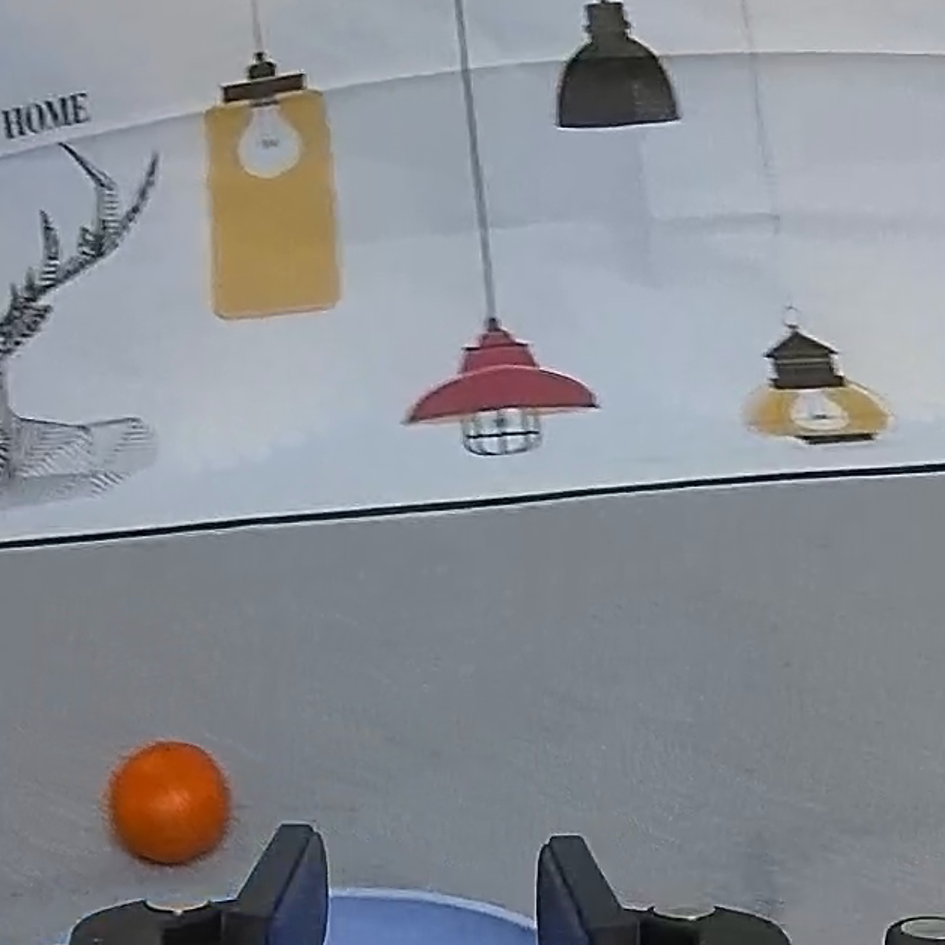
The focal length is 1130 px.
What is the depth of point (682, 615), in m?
0.378
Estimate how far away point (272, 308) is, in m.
0.511
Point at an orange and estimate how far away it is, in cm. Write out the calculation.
Position in the image: (172, 806)
Edges: (167, 741), (167, 864)
Apparent span = 864 - 741 = 123 px
True span ~ 3.6 cm
Distance = focal length * true span / apparent span = 1130 * 3.6 / 123 = 33.1 cm
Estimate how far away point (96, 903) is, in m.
0.311
